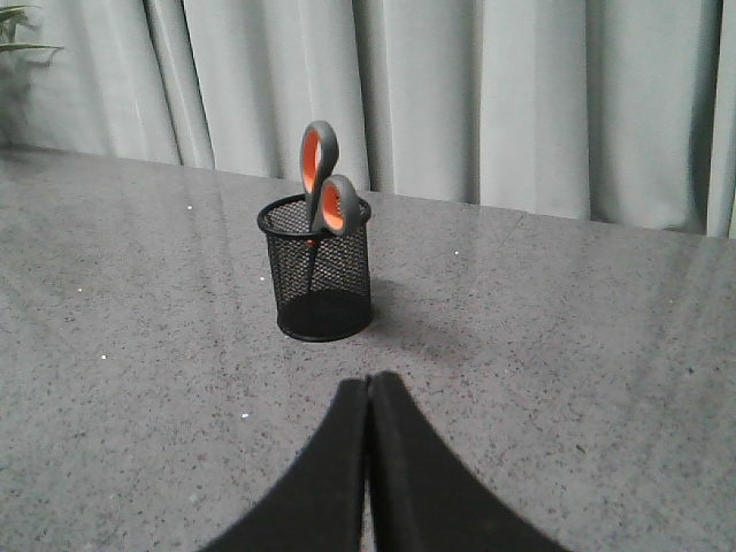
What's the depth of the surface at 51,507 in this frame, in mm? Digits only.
317

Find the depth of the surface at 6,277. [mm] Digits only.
579

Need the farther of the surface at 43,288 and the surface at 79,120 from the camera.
surface at 79,120

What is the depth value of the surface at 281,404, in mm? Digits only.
384

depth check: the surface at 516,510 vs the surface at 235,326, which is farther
surface at 235,326

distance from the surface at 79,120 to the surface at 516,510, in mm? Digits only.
1020

